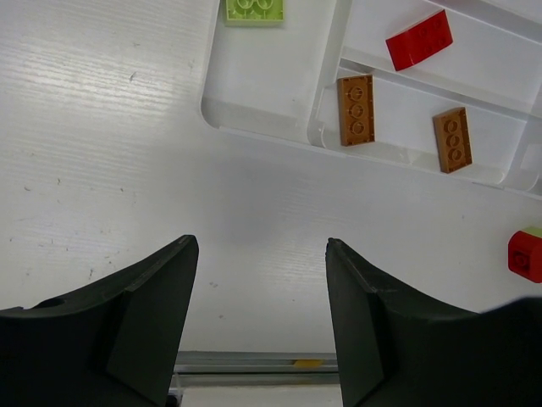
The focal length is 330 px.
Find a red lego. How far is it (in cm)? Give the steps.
Pixel: (420, 41)
Endpoints: (391, 57), (449, 26)
Apparent size = √((449 − 391)² + (57 − 26)²) = 66 px
Physical size ≈ 6.1 cm
Distance from the camera = focal length × physical size / apparent size = 330 × 6.1 / 66 = 30.5 cm
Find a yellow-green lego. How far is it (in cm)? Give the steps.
Pixel: (246, 13)
Endpoints: (226, 13), (284, 13)
Apparent size = 284 − 226 = 58 px
Physical size ≈ 4.7 cm
Distance from the camera = focal length × physical size / apparent size = 330 × 4.7 / 58 = 26.7 cm
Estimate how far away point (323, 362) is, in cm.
41.8
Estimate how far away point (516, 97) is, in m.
0.370
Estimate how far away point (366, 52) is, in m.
0.317
